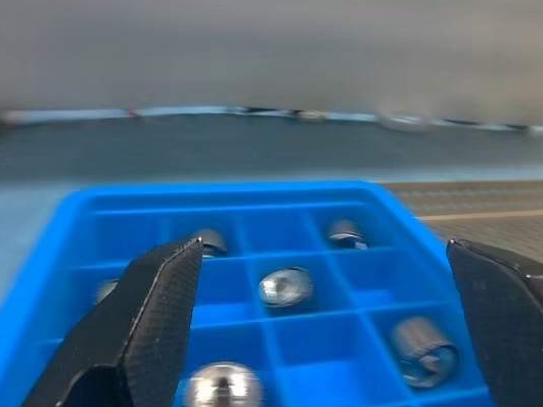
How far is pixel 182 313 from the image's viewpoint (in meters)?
0.09

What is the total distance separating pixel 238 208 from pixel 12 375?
0.17 meters

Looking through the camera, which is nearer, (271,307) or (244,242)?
(271,307)

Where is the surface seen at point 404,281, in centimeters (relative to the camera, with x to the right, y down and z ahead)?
(8.7, 5.2, 26.2)

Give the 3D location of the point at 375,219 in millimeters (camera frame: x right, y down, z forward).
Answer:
(79, 12, 306)

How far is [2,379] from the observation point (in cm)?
14.5

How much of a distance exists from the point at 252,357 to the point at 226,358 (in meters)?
0.01

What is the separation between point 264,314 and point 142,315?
6.20 inches

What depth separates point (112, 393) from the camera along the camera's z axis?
61mm

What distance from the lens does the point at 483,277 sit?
0.09m

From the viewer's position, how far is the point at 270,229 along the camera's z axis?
0.30m

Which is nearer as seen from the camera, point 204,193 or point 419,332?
point 419,332

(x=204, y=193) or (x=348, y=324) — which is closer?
(x=348, y=324)

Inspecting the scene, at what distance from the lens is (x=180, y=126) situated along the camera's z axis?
1.951 ft

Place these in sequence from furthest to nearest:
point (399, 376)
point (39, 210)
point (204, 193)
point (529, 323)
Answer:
point (39, 210)
point (204, 193)
point (399, 376)
point (529, 323)

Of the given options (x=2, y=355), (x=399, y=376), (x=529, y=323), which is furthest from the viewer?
(x=399, y=376)

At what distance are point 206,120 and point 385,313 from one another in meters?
0.48

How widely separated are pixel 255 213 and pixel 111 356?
0.24 metres

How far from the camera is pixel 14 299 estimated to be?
0.18 m

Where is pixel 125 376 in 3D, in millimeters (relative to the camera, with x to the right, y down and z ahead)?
(-22, 26, 61)

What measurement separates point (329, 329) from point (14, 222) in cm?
27.9

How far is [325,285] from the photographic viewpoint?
255mm

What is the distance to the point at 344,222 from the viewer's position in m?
0.31
